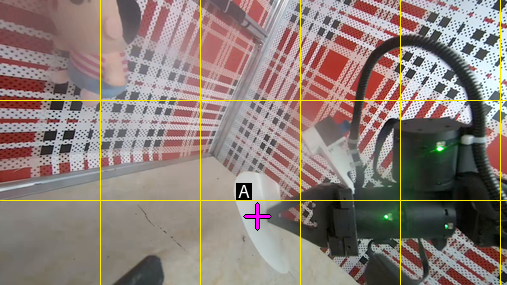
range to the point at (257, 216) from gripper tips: 17.7 centimeters
